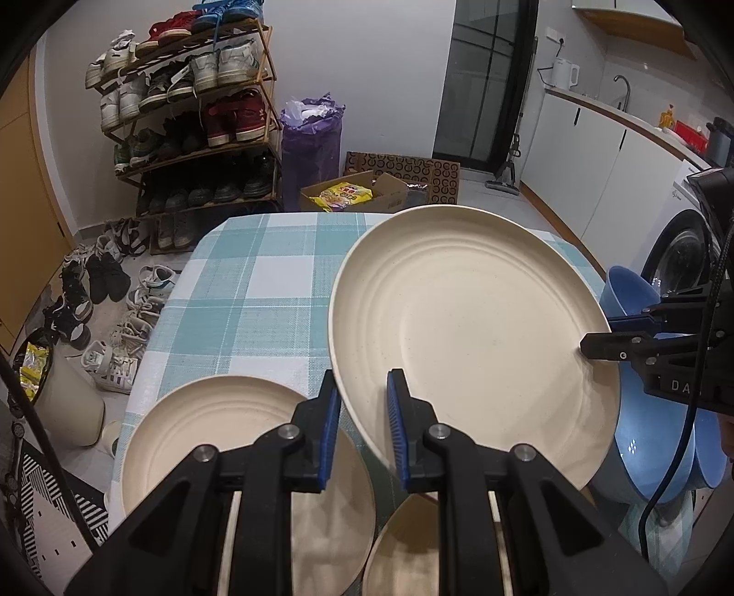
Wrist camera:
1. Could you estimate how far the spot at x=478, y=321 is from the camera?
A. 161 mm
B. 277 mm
A
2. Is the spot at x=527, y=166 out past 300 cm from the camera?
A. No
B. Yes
A
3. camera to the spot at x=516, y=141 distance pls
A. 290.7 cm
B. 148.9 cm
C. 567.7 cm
B
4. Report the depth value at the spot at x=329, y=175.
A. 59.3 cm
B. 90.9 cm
B
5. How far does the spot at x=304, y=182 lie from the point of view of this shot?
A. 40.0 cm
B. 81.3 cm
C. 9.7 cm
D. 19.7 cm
B
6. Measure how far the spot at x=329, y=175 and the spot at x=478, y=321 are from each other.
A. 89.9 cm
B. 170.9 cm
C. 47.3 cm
A
